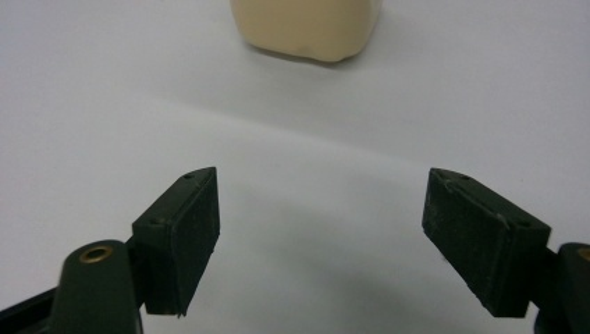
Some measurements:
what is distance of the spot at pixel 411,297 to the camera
4.7 inches
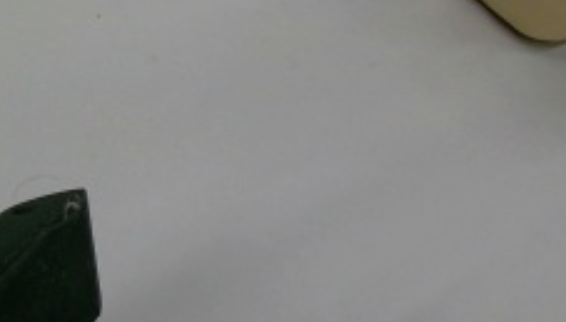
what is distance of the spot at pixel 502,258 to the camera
8.1 inches
